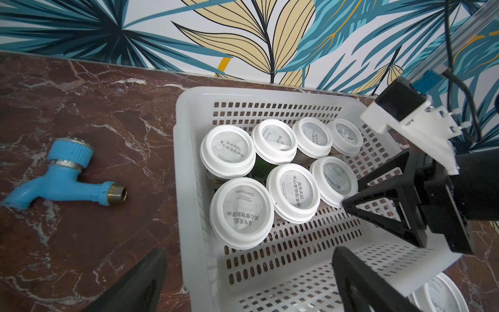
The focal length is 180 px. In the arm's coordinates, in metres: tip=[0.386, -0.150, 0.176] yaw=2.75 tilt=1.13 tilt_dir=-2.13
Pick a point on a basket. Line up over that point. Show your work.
Basket: pixel (278, 276)
Where the gripper would land: (208, 275)
Error right in the picture ≈ 0.092 m
Error up in the picture ≈ -0.001 m
Picture right, in the arm's axes = (cos(yaw), sin(yaw)) = (cos(2.75), sin(2.75)) = (-0.924, 0.382)
Picture up, in the arm's axes = (-sin(yaw), cos(yaw)) = (-0.382, -0.924)
Move = error right * picture right + error up * picture up = 0.092 * (-0.924, 0.382) + (-0.001) * (-0.382, -0.924) = (-0.085, 0.036) m
New position = tip + move = (0.386, -0.150) + (-0.085, 0.036) = (0.301, -0.114) m
Length of the move = sqrt((-0.085)^2 + 0.036^2) = 0.092 m
Lined up before the move (within 0.02 m)? 0.092 >= 0.02, so no
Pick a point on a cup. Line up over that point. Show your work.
Cup: pixel (241, 207)
Where the gripper would land: (208, 275)
Error right in the picture ≈ 0.019 m
Error up in the picture ≈ 0.056 m
Picture right, in the arm's axes = (cos(yaw), sin(yaw)) = (cos(2.75), sin(2.75)) = (-0.924, 0.382)
Picture up, in the arm's axes = (-sin(yaw), cos(yaw)) = (-0.382, -0.924)
Move = error right * picture right + error up * picture up = 0.019 * (-0.924, 0.382) + 0.056 * (-0.382, -0.924) = (-0.039, -0.044) m
New position = tip + move = (0.386, -0.150) + (-0.039, -0.044) = (0.347, -0.194) m
Length of the move = sqrt((-0.039)^2 + (-0.044)^2) = 0.059 m
Lined up before the move (within 0.02 m)? 0.059 >= 0.02, so no
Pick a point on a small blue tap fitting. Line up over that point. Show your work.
Small blue tap fitting: pixel (70, 155)
Where the gripper would land: (208, 275)
Error right in the picture ≈ -0.184 m
Error up in the picture ≈ 0.110 m
Picture right, in the arm's axes = (cos(yaw), sin(yaw)) = (cos(2.75), sin(2.75)) = (-0.924, 0.382)
Picture up, in the arm's axes = (-sin(yaw), cos(yaw)) = (-0.382, -0.924)
Move = error right * picture right + error up * picture up = -0.184 * (-0.924, 0.382) + 0.110 * (-0.382, -0.924) = (0.128, -0.172) m
New position = tip + move = (0.386, -0.150) + (0.128, -0.172) = (0.514, -0.322) m
Length of the move = sqrt(0.128^2 + (-0.172)^2) = 0.214 m
Lined up before the move (within 0.02 m)? 0.214 >= 0.02, so no
